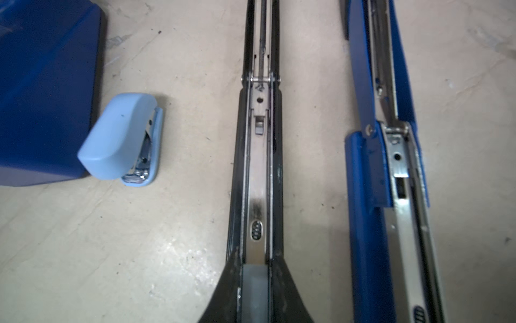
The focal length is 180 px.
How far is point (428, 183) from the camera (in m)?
0.12
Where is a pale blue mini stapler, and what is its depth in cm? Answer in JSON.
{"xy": [119, 151], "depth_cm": 10.5}
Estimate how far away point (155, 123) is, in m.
0.14
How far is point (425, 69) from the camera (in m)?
0.14
